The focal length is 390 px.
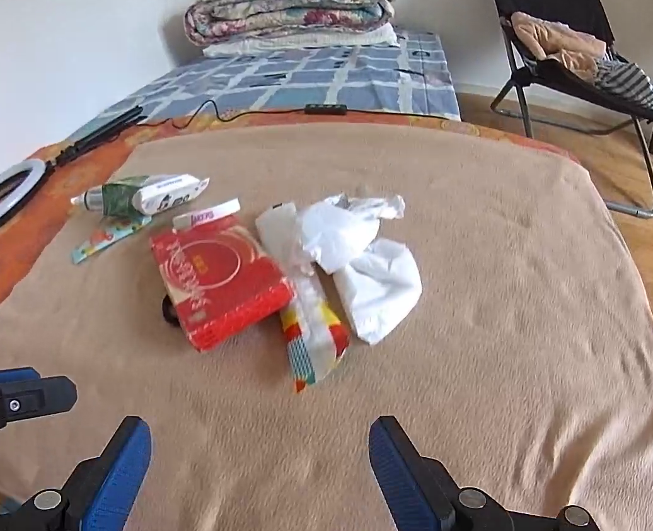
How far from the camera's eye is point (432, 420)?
21.8 cm

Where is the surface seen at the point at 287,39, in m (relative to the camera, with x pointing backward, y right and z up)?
(-1.190, -0.102, 0.797)

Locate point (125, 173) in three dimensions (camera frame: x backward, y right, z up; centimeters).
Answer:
(-50.3, -28.7, 14.5)

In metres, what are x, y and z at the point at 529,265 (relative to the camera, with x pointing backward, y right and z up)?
(-0.316, 0.184, 0.006)

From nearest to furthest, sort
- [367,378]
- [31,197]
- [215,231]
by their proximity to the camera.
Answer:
1. [367,378]
2. [215,231]
3. [31,197]

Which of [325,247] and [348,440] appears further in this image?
[325,247]

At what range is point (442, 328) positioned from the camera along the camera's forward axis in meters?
0.27

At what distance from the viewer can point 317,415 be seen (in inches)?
8.78

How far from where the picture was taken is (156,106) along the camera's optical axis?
2.793 feet

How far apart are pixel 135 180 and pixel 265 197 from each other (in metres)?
0.15

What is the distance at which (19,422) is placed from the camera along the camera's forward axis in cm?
21.7

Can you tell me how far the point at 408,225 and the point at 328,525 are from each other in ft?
0.86

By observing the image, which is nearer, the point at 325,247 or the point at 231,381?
the point at 231,381

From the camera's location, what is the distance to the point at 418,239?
1.118 feet

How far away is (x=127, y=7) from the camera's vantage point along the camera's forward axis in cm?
99.9

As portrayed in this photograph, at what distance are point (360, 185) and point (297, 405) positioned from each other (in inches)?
10.11

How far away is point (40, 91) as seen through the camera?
75.4 centimetres

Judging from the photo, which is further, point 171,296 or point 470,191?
point 470,191

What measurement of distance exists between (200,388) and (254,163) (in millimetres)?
310

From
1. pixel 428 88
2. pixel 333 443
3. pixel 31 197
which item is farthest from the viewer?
pixel 428 88

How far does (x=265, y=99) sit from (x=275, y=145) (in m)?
0.34

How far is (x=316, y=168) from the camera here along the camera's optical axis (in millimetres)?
442

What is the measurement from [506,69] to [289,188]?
63.53 inches
